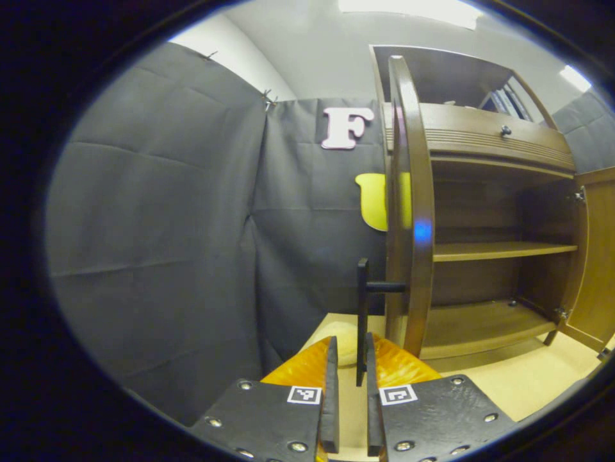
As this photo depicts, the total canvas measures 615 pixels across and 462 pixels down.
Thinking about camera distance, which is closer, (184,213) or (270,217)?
(184,213)

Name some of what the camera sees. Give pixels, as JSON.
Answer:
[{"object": "handle", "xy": [362, 321]}]

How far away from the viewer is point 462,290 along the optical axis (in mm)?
627

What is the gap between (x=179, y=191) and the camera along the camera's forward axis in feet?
2.263

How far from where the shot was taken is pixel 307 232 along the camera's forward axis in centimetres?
107.9

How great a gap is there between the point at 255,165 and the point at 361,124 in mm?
701

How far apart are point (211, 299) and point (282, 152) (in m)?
0.949

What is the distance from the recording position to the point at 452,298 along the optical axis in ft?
2.112

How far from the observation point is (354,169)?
1056 mm

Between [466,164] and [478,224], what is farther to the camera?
[478,224]

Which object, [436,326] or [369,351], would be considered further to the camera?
[436,326]

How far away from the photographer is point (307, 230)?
1080mm

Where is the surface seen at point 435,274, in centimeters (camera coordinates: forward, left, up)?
(66.9, -49.3, -19.8)

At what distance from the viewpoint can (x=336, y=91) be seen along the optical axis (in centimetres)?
219.3

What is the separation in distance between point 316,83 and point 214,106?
226.3cm

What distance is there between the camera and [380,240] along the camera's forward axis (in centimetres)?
101.1

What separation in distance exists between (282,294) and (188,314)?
55.2 centimetres

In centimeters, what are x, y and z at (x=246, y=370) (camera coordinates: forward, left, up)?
(74.8, 33.8, -74.7)
